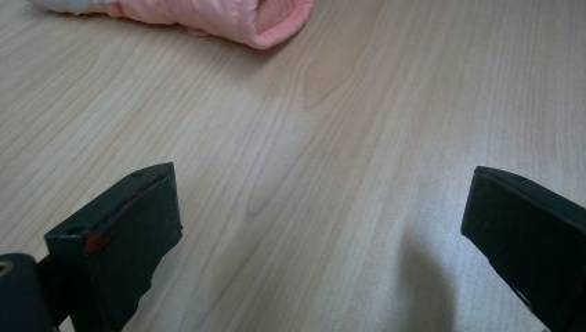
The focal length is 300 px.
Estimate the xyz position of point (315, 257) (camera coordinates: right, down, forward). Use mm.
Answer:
(9, 34, 109)

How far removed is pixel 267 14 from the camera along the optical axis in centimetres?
14.9

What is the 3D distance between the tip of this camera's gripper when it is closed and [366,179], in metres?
0.023

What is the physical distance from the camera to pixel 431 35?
16.4cm

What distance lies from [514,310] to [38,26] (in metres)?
0.292

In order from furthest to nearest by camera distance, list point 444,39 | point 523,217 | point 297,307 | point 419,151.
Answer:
point 444,39 > point 419,151 > point 297,307 > point 523,217

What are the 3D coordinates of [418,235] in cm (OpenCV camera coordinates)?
(4.7, 2.6, 11.0)

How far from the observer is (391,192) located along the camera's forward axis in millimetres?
119

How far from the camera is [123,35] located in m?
0.183

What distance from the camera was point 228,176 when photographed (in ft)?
0.419

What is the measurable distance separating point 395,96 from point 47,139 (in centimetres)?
17.1

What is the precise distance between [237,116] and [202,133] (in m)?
0.018

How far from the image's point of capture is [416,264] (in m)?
0.105

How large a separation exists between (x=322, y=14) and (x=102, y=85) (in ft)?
0.432

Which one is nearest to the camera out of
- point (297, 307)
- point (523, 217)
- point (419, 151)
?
point (523, 217)

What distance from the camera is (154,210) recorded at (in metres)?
0.077

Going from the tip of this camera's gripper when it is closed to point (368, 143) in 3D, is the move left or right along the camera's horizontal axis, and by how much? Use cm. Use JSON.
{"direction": "right", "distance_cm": 2.3}

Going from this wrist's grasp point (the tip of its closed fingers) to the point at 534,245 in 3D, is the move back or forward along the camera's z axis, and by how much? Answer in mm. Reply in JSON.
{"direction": "back", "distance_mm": 45}

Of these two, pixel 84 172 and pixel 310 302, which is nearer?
pixel 310 302

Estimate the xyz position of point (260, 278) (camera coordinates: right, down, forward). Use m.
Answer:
(-0.011, 0.040, 0.106)

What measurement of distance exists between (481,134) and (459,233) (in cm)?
4.8

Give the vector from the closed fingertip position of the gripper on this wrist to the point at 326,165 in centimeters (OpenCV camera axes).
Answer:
(0.4, -0.7, 1.5)

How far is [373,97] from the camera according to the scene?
145 millimetres

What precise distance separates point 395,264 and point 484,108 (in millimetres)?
87

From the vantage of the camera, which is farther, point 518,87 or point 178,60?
point 178,60

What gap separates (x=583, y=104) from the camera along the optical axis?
0.443ft
